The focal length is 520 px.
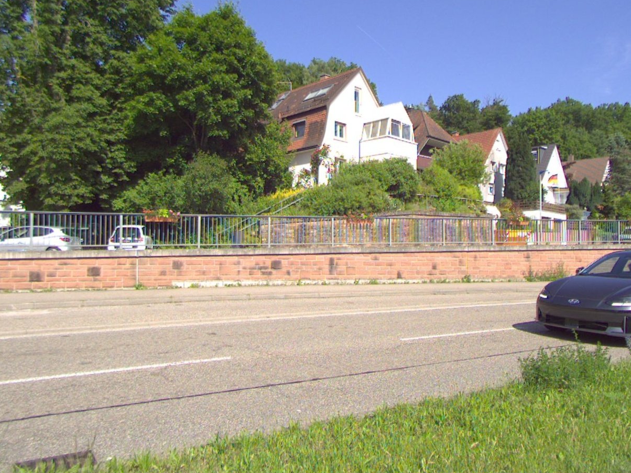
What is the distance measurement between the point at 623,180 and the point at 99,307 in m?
76.0

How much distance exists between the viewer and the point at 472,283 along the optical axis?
16.9 m

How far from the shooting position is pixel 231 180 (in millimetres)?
28760

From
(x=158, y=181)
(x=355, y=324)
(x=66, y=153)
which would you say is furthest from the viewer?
(x=158, y=181)

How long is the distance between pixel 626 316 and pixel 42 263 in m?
13.3

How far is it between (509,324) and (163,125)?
22.2m

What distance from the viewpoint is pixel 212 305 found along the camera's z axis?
11207 millimetres

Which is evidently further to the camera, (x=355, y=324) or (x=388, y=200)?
(x=388, y=200)

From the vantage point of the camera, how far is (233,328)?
28.5ft

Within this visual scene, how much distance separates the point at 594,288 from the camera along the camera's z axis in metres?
8.61

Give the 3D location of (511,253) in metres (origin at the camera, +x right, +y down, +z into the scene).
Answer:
(7.70, 0.66, 20.59)

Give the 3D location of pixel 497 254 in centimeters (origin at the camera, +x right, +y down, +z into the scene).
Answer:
(706, 70, 2036)

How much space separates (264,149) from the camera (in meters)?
29.6

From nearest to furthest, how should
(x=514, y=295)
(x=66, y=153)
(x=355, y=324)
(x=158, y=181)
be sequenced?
(x=355, y=324)
(x=514, y=295)
(x=66, y=153)
(x=158, y=181)

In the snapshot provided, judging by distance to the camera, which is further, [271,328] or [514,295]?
[514,295]

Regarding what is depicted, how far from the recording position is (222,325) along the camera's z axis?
29.8 feet

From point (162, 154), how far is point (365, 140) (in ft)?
47.5

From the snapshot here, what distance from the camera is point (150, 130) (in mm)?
28394

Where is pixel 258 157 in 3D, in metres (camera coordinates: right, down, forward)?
(-3.43, -4.49, 30.58)

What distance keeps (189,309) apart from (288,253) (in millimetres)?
6579

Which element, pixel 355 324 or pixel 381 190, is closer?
pixel 355 324

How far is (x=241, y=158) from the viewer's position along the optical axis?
2938 cm

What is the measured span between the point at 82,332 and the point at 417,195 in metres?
22.9
